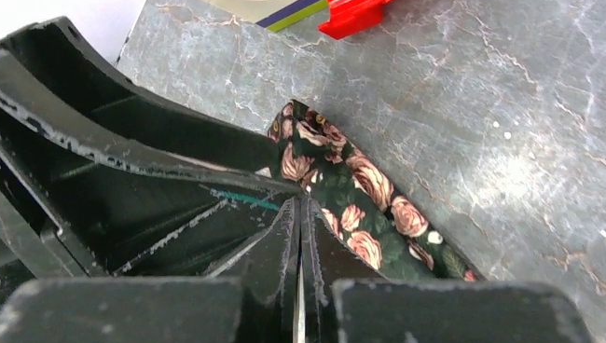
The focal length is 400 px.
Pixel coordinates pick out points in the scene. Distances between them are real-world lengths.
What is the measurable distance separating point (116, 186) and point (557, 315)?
14.0cm

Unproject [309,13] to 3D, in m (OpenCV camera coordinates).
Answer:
(0.005, -0.107, 0.270)

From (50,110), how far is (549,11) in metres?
0.198

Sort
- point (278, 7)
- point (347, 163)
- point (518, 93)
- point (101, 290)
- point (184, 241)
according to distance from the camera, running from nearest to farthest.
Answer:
point (101, 290) → point (184, 241) → point (518, 93) → point (347, 163) → point (278, 7)

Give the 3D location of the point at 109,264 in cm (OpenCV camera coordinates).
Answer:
(-6.9, 3.3, 14.5)

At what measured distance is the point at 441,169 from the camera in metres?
0.202

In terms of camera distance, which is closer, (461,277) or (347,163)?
(461,277)

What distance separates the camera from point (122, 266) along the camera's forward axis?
0.148 metres

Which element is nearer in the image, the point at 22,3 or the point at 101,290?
the point at 101,290

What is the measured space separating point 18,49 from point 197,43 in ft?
0.748

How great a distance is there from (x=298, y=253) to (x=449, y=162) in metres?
0.130

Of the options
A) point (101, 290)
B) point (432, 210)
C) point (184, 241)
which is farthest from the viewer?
point (432, 210)

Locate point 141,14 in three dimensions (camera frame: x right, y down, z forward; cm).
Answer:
(-18.3, -17.8, 45.1)

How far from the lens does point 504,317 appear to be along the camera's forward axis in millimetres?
32

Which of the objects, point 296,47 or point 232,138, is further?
point 296,47

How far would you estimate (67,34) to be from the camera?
166 millimetres

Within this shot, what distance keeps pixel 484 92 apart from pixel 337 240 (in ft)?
0.426

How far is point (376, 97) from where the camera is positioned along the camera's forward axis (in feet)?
0.759

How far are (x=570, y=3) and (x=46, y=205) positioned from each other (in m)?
0.214

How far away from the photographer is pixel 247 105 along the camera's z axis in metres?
0.310

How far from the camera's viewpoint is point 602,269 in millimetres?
155

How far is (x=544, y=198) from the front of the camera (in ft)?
0.559

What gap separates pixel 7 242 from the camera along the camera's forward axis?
0.134m
